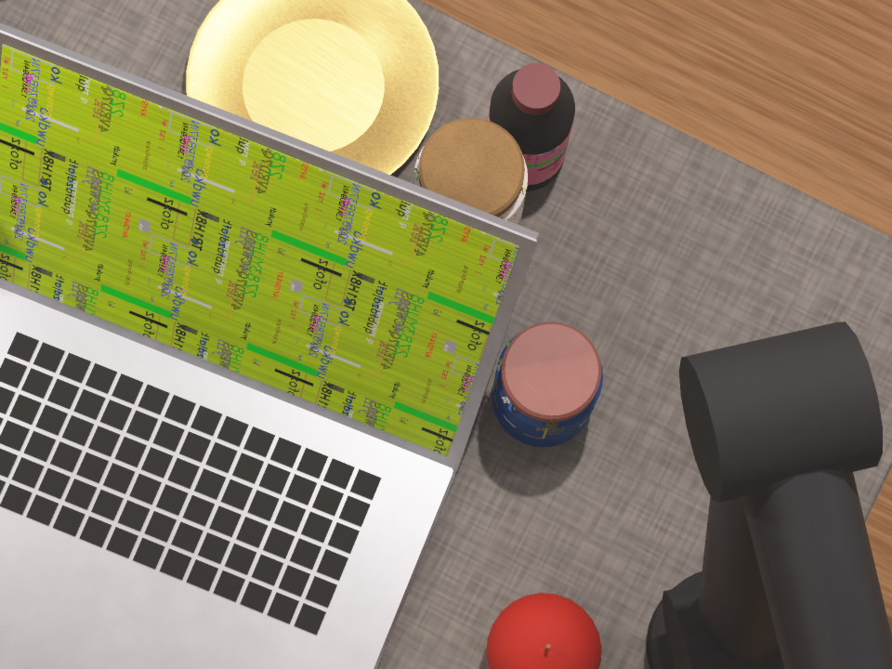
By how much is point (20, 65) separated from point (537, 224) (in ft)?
1.219

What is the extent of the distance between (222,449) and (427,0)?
0.953m

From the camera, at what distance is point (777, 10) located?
2214 millimetres

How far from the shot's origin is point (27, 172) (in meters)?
1.311

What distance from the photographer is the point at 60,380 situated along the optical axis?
137.8 centimetres

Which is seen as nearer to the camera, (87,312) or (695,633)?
(695,633)

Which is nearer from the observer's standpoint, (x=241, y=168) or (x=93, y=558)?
(x=241, y=168)

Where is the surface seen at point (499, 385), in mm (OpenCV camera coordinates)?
(34, 32, 1316)

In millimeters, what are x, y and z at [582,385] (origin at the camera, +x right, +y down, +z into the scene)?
(85, 32, 1298)

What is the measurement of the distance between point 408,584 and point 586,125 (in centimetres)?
34.2

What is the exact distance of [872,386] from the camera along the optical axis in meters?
0.994

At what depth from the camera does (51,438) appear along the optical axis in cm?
136.9

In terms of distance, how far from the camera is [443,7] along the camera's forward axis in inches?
86.93

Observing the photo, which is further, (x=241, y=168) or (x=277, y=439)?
(x=277, y=439)

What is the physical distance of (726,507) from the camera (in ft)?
3.550

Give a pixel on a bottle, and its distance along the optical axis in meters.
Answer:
(535, 118), 1.312 meters

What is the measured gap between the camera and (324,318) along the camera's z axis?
131.4 centimetres

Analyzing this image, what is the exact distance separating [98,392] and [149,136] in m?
0.206

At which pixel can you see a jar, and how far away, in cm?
(546, 384), 129.8 cm
